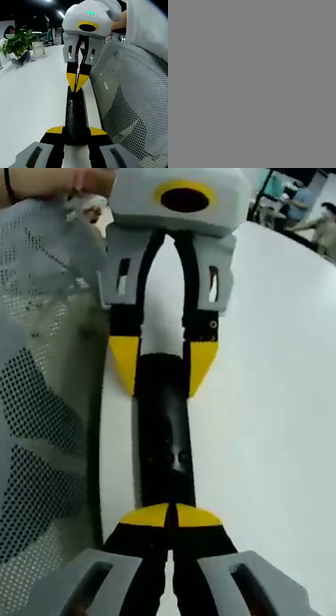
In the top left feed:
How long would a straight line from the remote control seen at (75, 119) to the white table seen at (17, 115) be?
Just about 0.148 m.
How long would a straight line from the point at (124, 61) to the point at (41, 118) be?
Just about 0.249 m.
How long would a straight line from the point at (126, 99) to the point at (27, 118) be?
Just about 0.235 m.
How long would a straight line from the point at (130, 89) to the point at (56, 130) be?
Just about 0.172 m.
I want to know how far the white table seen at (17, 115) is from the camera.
The white table seen at (17, 115) sits about 0.114 m away.
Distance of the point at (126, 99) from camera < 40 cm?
yes
